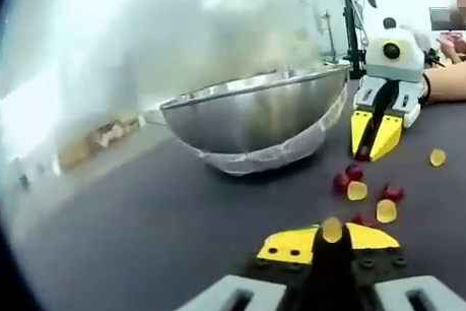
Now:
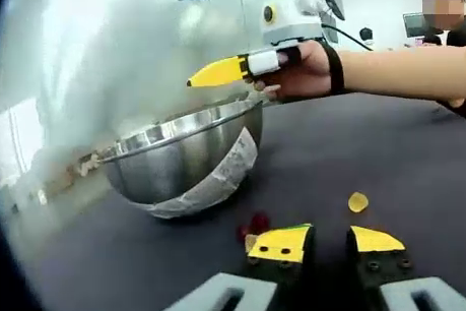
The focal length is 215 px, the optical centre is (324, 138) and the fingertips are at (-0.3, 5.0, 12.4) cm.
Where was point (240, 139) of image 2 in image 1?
[334, 96]
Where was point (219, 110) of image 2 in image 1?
[293, 72]
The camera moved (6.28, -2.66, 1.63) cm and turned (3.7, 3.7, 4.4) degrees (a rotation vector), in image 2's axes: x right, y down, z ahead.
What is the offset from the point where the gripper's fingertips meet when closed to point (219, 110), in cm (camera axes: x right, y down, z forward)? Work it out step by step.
Same point in image 1: (293, 72)
Lens distortion: too large to triangulate
Depth ≈ 27.8 cm
Right of the camera ≈ -14.8 cm
Down from the camera ≈ -4.0 cm
Offset = (right, down, depth) - fingertips = (-14.8, -4.0, 27.8) - (-0.3, 5.0, 12.4) = (-14.5, -9.0, 15.4) cm
Between the fingers? no
